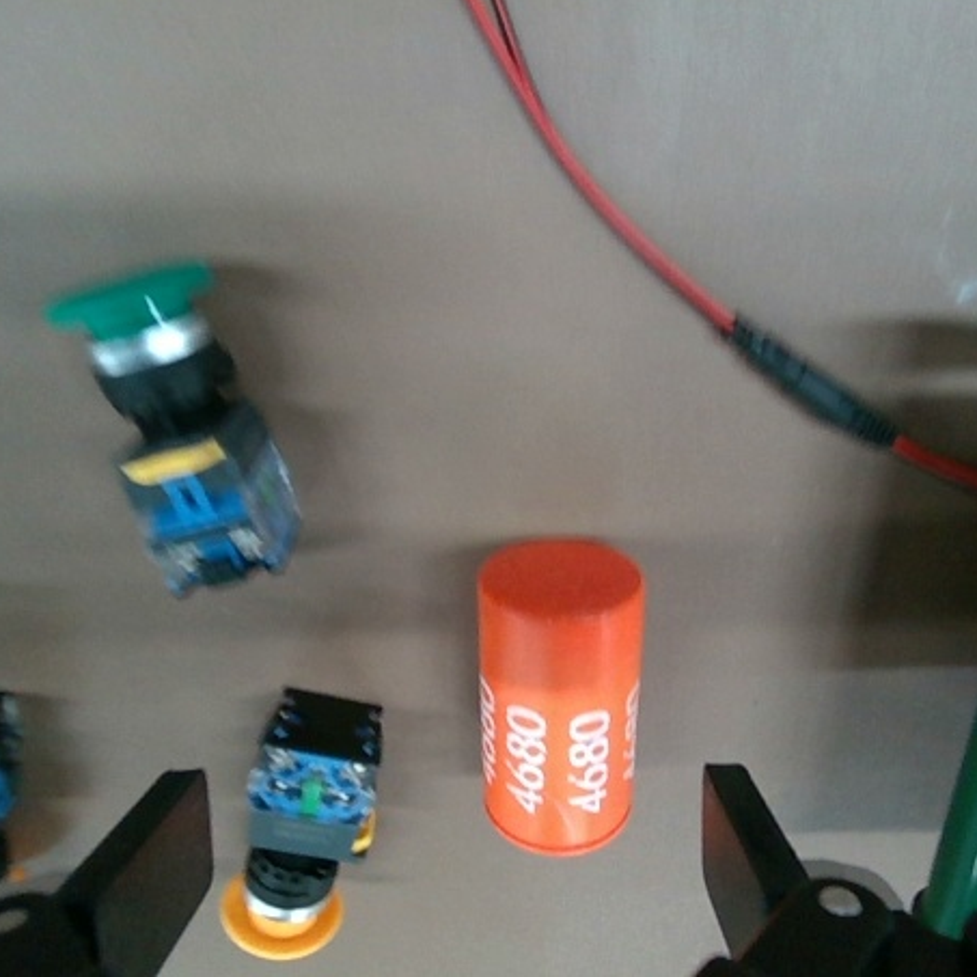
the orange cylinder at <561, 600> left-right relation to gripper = right
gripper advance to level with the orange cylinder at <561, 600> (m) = 0.058
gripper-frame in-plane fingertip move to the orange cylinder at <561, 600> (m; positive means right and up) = [0.023, 0.023]
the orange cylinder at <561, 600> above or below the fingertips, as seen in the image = above
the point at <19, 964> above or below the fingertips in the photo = below
